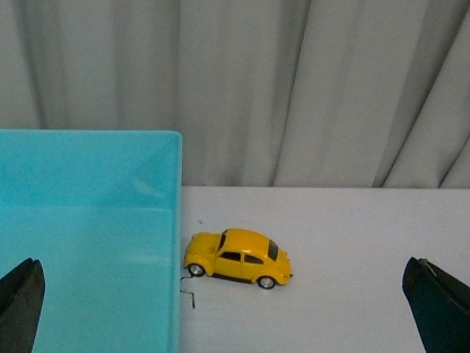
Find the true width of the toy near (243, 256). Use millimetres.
roughly 50 millimetres
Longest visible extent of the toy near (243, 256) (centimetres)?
roughly 10.4 centimetres
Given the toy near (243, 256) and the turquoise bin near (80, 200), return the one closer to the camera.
the toy
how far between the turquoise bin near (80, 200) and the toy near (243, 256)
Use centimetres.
roughly 21.2 centimetres
